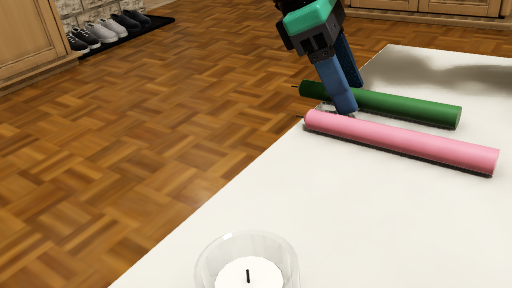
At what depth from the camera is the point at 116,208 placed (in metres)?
1.03

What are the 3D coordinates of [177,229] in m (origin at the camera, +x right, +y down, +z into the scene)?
(-0.055, 0.060, 0.292)

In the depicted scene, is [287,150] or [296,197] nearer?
[296,197]

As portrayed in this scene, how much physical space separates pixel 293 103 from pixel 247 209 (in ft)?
3.72

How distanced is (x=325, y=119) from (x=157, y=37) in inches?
79.14

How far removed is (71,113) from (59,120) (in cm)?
5.4

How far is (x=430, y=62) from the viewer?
48.8cm

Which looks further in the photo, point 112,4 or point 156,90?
point 112,4

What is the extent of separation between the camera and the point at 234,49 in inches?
76.05

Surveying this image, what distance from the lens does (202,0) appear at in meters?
2.83

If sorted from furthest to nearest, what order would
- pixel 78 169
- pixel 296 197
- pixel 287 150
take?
pixel 78 169, pixel 287 150, pixel 296 197

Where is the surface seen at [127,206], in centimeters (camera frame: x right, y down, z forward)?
(-31.9, 15.5, 103.7)

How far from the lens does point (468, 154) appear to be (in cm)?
30.5

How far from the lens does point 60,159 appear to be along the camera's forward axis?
1260 mm

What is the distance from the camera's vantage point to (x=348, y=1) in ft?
7.08

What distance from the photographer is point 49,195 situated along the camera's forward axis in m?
1.11

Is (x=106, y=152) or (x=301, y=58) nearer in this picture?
(x=106, y=152)

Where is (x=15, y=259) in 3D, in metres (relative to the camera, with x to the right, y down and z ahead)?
(-0.530, 0.255, 0.920)

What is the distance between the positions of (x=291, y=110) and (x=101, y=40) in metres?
1.32

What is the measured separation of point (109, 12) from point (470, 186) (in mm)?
2496

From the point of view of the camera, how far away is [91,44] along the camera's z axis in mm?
2127

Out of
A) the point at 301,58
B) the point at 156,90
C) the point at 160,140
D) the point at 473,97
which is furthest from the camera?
the point at 301,58

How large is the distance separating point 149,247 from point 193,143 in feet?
1.38
